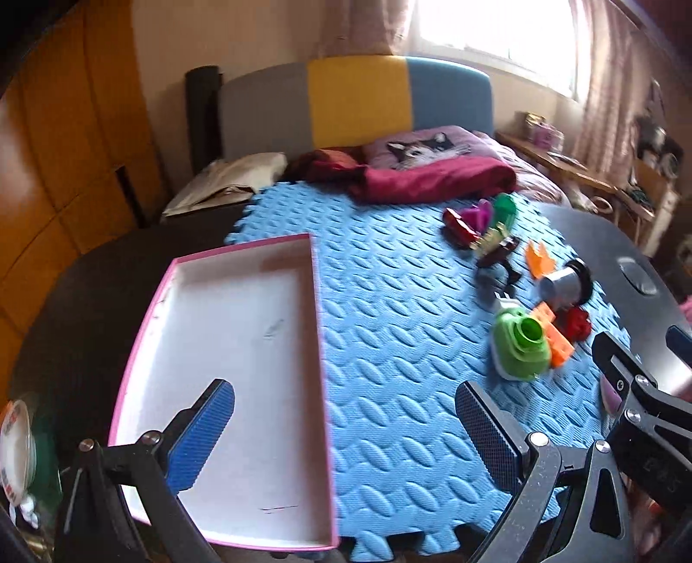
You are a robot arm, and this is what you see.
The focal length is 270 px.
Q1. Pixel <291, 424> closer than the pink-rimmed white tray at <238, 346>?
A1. Yes.

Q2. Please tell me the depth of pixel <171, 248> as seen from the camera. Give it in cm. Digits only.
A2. 41.3

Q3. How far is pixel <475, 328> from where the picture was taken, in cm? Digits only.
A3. 23.3

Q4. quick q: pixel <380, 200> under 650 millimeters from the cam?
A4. Yes.

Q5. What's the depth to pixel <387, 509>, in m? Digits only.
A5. 0.137

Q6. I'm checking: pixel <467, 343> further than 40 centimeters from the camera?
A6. No.

